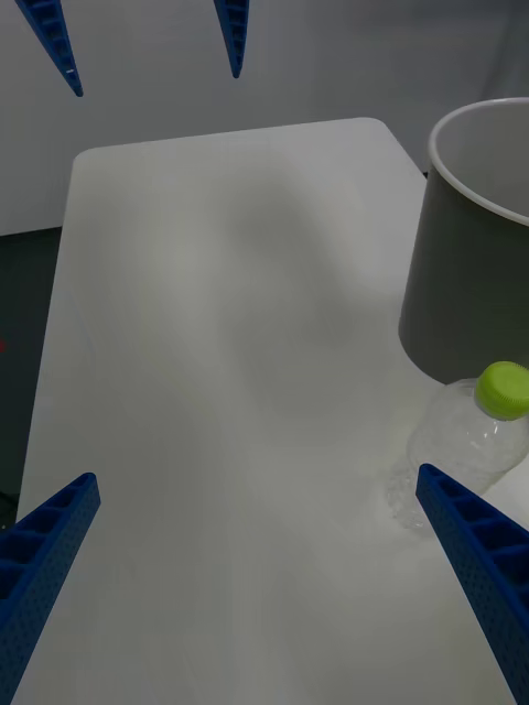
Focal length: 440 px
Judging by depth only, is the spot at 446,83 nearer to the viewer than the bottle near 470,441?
No.
